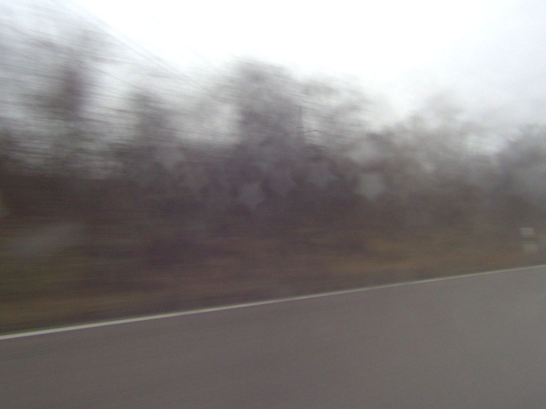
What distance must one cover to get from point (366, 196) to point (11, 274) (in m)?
11.1

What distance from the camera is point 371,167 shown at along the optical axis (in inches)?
576

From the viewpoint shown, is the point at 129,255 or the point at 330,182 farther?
the point at 330,182

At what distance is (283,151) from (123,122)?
487 centimetres

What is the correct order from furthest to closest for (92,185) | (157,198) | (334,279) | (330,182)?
1. (330,182)
2. (157,198)
3. (92,185)
4. (334,279)

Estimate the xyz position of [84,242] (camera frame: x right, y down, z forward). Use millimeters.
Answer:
(-4049, 774, 8029)

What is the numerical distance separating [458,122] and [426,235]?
730 cm

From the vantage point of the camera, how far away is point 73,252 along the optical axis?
7.69 meters

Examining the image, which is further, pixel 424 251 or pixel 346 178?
pixel 346 178

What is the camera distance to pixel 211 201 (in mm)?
10791

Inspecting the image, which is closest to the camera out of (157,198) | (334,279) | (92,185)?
(334,279)

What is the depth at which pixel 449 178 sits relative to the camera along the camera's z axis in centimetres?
1760

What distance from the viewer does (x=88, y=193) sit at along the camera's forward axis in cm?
922

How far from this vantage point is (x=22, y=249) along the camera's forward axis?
733 centimetres

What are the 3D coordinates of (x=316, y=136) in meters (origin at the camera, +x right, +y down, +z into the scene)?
(1.47, -2.27, 13.34)

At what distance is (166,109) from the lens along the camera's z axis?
33.8 ft

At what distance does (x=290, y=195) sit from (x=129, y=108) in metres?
5.46

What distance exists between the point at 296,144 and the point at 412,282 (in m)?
6.01

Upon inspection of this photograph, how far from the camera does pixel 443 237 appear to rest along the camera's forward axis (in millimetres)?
14209

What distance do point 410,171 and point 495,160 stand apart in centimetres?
690

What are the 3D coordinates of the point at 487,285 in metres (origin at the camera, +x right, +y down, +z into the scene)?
(4.13, 1.50, 7.62)

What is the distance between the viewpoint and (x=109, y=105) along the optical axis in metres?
9.86

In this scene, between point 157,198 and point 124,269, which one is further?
point 157,198
